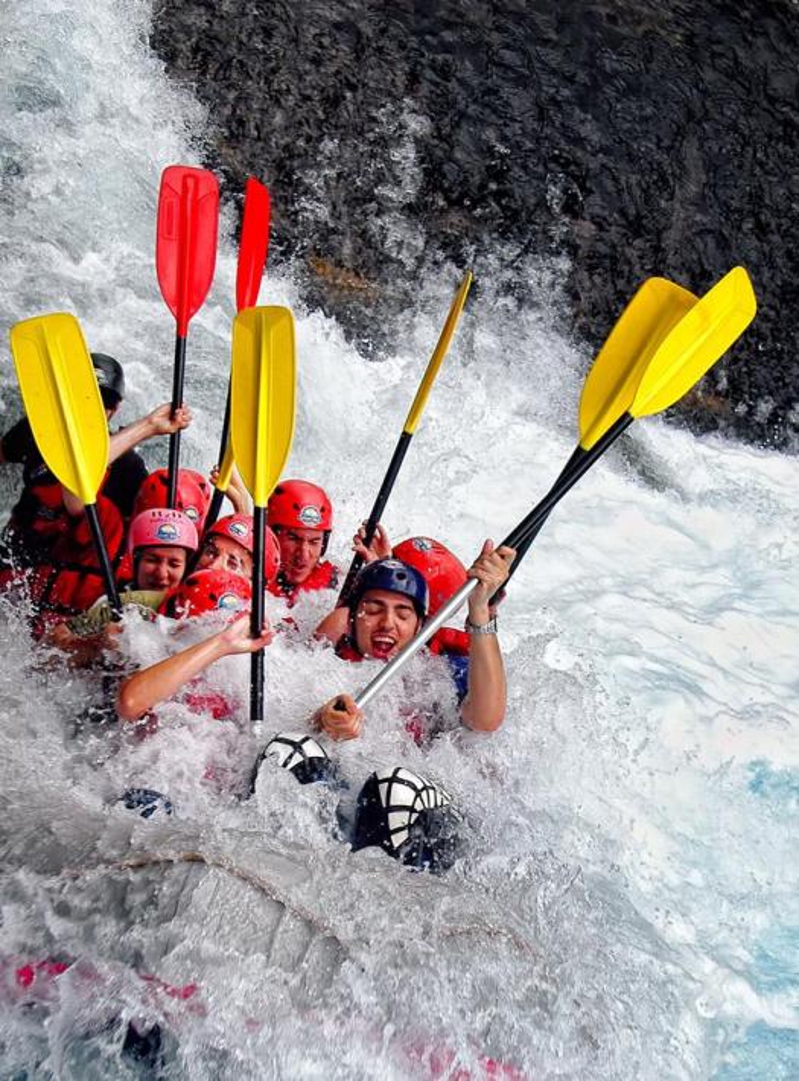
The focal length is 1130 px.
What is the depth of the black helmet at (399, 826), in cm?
297.9
